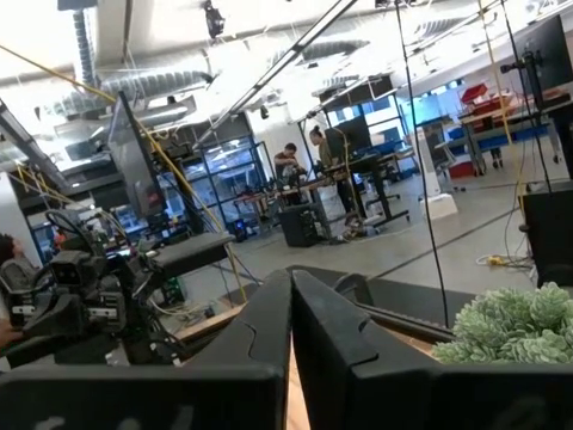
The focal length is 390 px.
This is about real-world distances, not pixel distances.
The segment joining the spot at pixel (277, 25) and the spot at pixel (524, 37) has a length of 2.67 m.
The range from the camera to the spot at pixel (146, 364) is 0.71 m.
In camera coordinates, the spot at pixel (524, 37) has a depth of 2.60 m.
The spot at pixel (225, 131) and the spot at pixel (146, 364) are 5.06 m apart.
